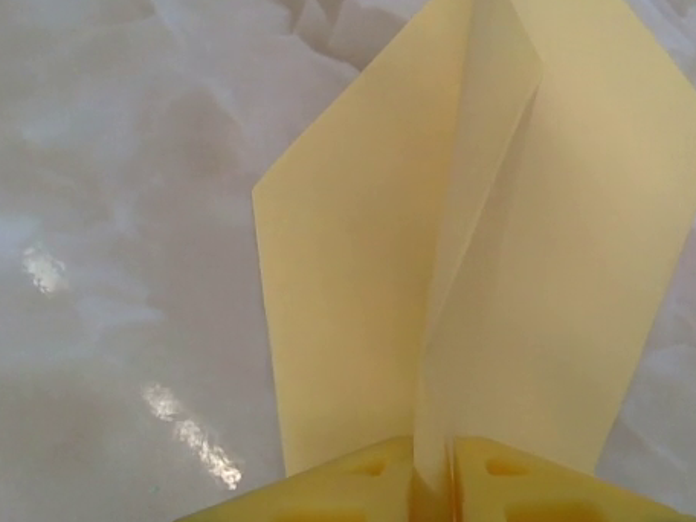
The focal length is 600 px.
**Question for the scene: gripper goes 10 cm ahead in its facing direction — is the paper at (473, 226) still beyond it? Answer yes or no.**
No.

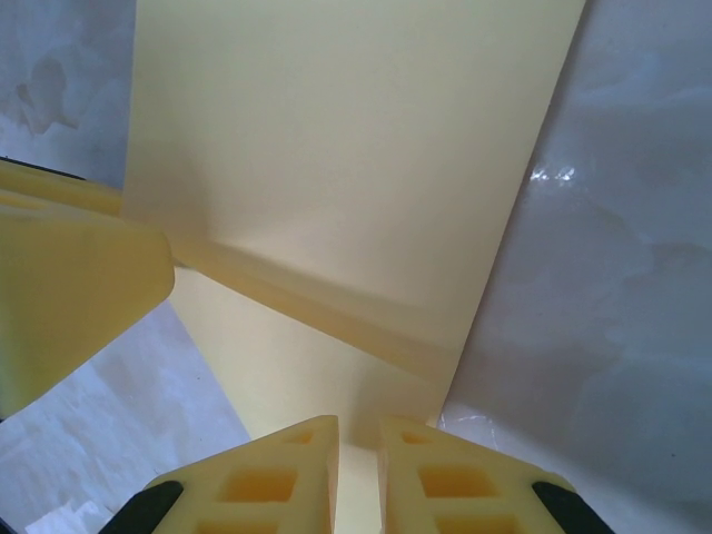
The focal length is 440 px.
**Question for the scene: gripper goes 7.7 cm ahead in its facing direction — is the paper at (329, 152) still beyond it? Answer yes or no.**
No.

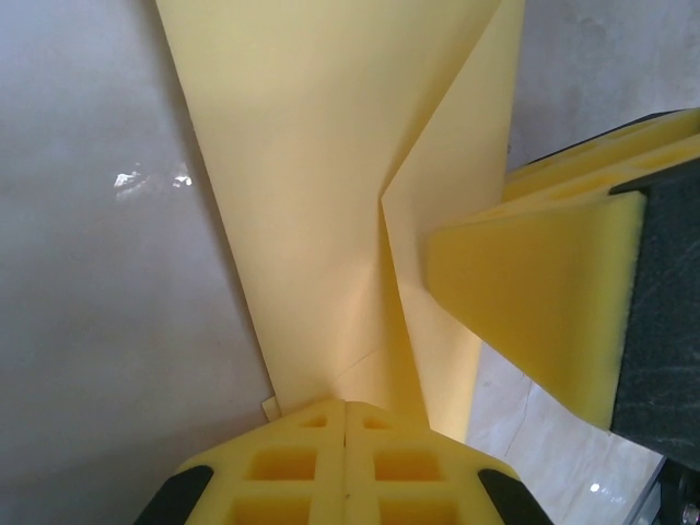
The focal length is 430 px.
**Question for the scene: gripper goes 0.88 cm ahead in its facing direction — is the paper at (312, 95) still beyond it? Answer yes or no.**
Yes.

